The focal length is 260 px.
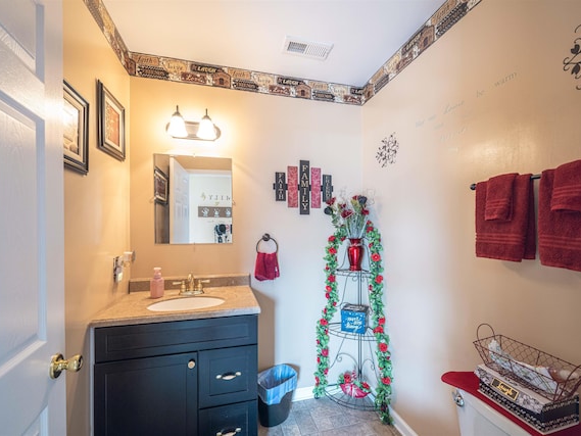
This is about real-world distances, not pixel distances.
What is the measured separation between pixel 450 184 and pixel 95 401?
6.87 feet

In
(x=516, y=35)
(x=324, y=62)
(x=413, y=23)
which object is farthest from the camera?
(x=324, y=62)

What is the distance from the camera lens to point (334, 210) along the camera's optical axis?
2094mm

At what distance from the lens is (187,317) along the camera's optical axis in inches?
55.3

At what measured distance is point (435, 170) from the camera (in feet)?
4.82

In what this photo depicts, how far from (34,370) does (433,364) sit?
67.9 inches

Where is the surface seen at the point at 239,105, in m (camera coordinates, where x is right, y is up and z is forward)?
(-0.39, 0.87, 2.06)

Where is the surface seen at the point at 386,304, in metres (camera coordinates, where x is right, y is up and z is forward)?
(0.72, -0.65, 1.93)

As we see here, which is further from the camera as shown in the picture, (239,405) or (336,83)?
(336,83)

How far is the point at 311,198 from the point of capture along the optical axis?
2176mm

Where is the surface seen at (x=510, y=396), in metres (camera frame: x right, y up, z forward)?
(0.74, -0.60, 0.85)

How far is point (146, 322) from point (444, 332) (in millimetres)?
1576

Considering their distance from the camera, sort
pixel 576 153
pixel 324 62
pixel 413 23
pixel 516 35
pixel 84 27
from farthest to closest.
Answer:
1. pixel 324 62
2. pixel 413 23
3. pixel 84 27
4. pixel 516 35
5. pixel 576 153

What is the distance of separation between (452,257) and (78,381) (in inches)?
74.6

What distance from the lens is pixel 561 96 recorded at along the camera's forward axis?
0.88 m

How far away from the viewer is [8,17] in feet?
2.02

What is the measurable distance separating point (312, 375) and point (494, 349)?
5.04 feet

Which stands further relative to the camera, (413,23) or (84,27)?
(413,23)

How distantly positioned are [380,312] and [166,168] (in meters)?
1.90

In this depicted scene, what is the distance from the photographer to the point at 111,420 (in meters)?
1.34

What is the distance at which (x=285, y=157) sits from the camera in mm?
2138

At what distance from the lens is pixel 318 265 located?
2185 mm
